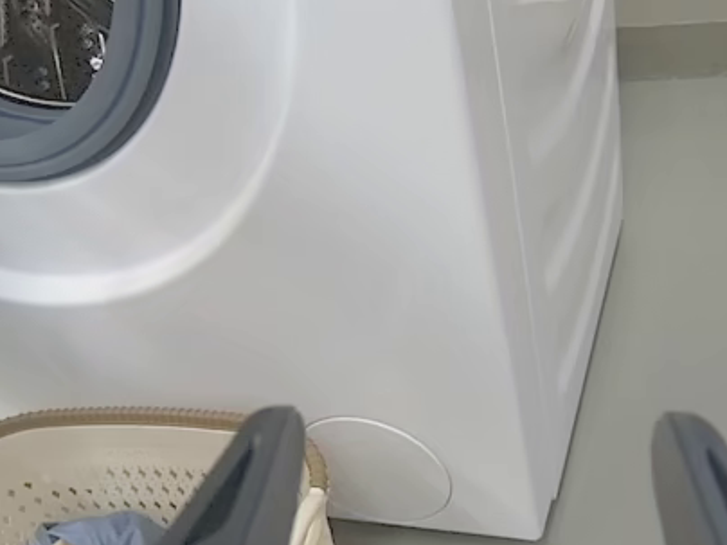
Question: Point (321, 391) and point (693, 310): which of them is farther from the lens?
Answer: Point (693, 310).

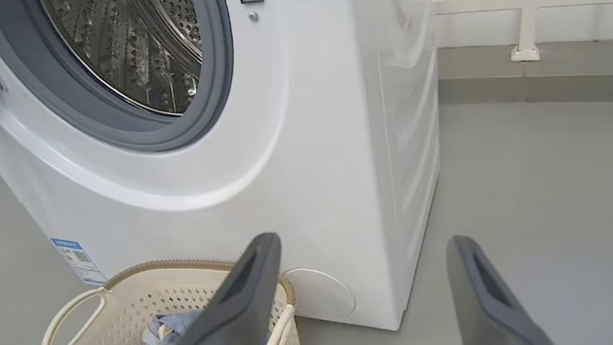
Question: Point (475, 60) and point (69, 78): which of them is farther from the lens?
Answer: Point (475, 60).

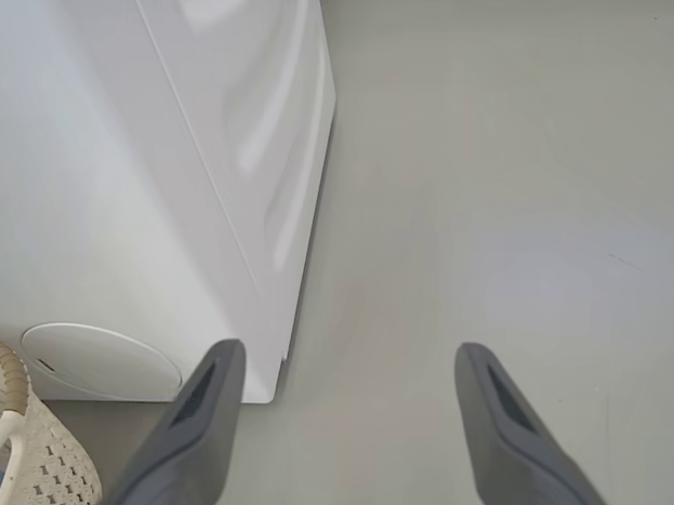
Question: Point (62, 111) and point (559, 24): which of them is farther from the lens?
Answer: Point (559, 24).

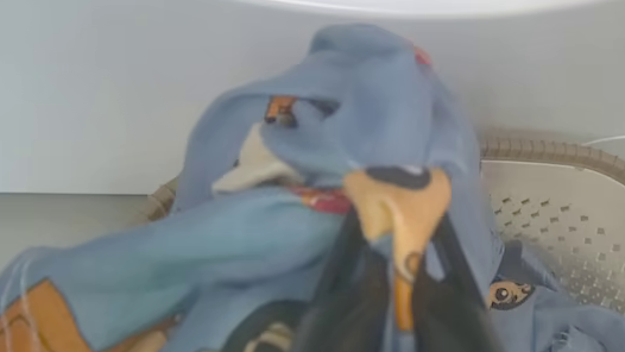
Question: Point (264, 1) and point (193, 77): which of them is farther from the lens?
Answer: Point (193, 77).

